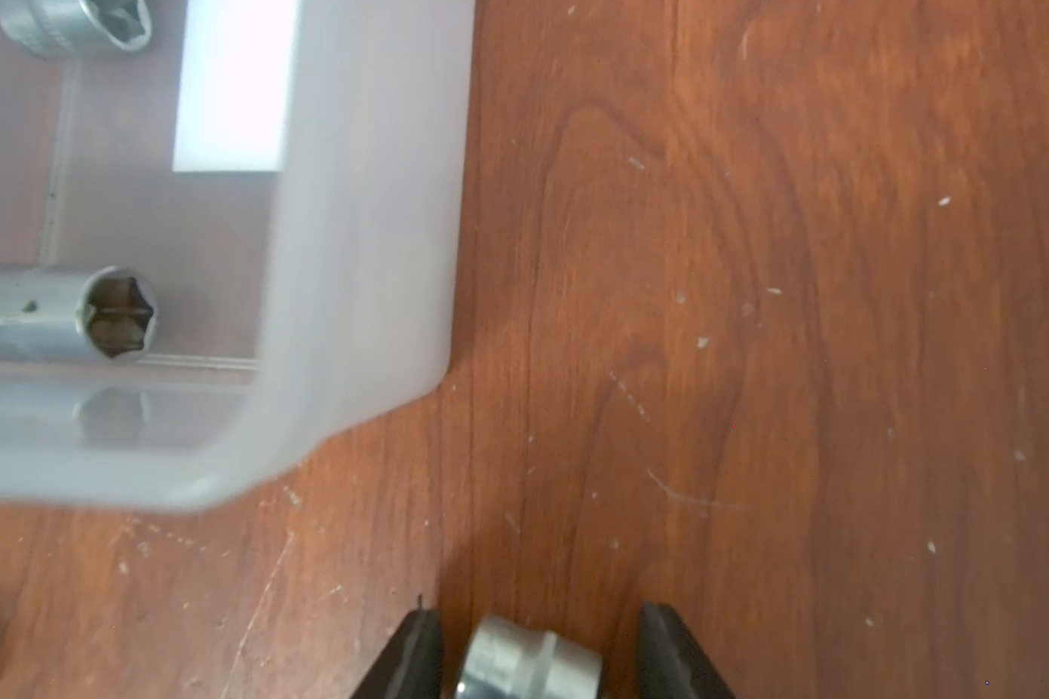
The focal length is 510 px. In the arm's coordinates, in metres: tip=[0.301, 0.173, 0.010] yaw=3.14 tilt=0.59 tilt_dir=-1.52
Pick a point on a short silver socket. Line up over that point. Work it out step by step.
Short silver socket: at (77, 12)
Spot straight below the gripper: (546, 641)
Offset right in the image ≈ -0.092 m
Offset up in the image ≈ 0.111 m
Image right, in the arm's axes = (cos(yaw), sin(yaw)) = (cos(3.14), sin(3.14)) = (-1.000, 0.002)
Image up, in the arm's axes = (-sin(yaw), cos(yaw)) = (-0.002, -1.000)
Move = offset right * image right + offset up * image up = -0.092 * (-1.000, 0.002) + 0.111 * (-0.002, -1.000) = (0.092, -0.111) m
New position = tip + move = (0.301, 0.173) + (0.092, -0.111) = (0.393, 0.062) m
Length of the move = sqrt(0.092^2 + (-0.111)^2) = 0.144 m
Already lined up (within 0.02 m)? 0.144 >= 0.02, so no
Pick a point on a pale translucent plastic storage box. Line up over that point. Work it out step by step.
Pale translucent plastic storage box: at (6, 157)
Spot straight below the gripper: (546, 641)
Offset right in the image ≈ -0.112 m
Offset up in the image ≈ 0.088 m
Image right, in the arm's axes = (cos(yaw), sin(yaw)) = (cos(3.14), sin(3.14)) = (-1.000, 0.002)
Image up, in the arm's axes = (-sin(yaw), cos(yaw)) = (-0.002, -1.000)
Move = offset right * image right + offset up * image up = -0.112 * (-1.000, 0.002) + 0.088 * (-0.002, -1.000) = (0.112, -0.088) m
New position = tip + move = (0.301, 0.173) + (0.112, -0.088) = (0.413, 0.085) m
Length of the move = sqrt(0.112^2 + (-0.088)^2) = 0.142 m
Already lined up (within 0.02 m)? 0.142 >= 0.02, so no
